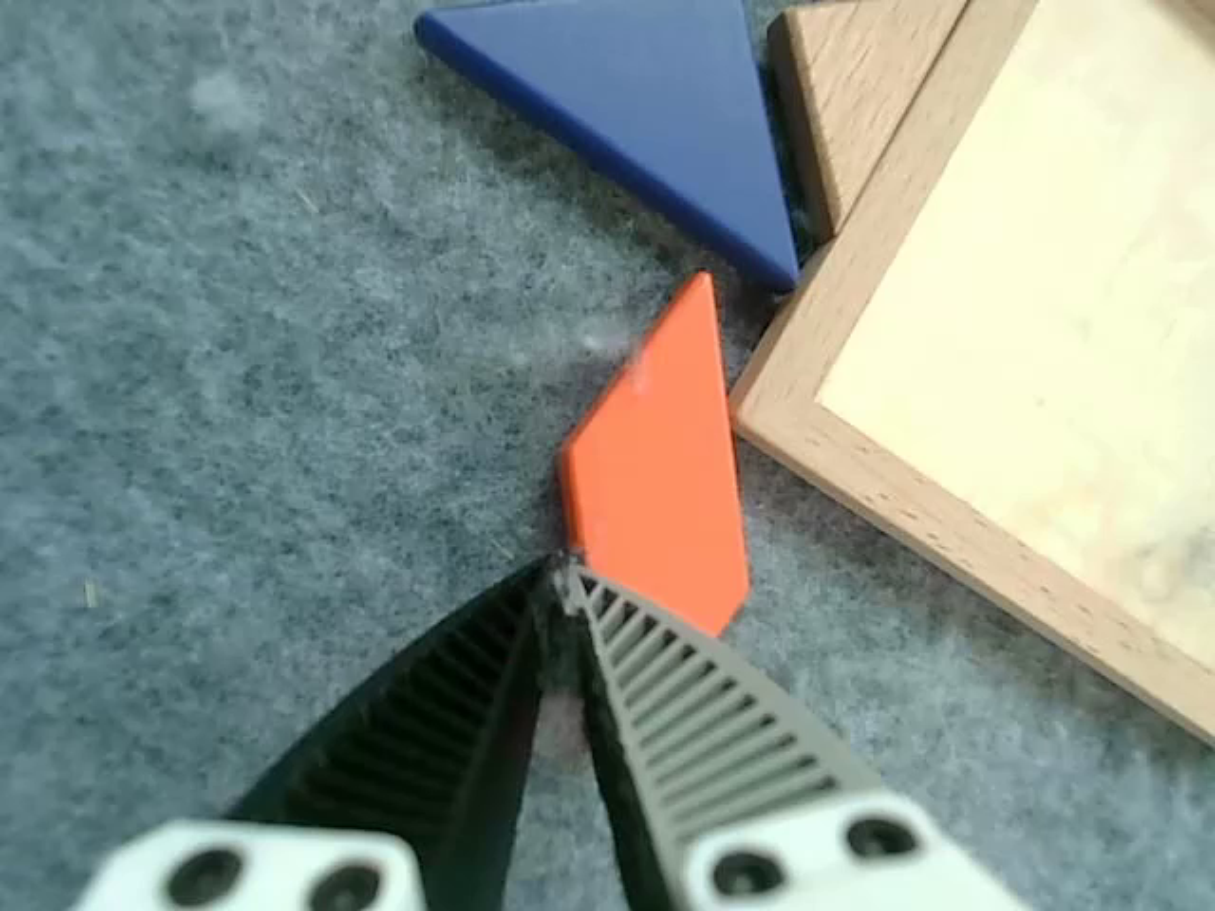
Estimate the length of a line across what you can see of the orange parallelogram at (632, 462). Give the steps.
True size ≈ 2.6 cm
Endpoints: (559, 472), (734, 450)
Size in the image = sqrt((734 - 559)^2 + (472 - 450)^2) = 176 px
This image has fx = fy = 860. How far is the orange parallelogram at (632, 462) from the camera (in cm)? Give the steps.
Distance from the camera = focal length * true size / size in the image = 860 * 2.6 / 176 = 12.7 cm
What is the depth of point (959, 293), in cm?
13.7
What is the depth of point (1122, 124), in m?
0.141
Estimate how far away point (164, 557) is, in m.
0.115
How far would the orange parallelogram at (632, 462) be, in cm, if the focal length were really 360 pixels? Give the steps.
Distance from the camera = focal length * true size / size in the image = 360 * 2.6 / 176 = 5.3 cm
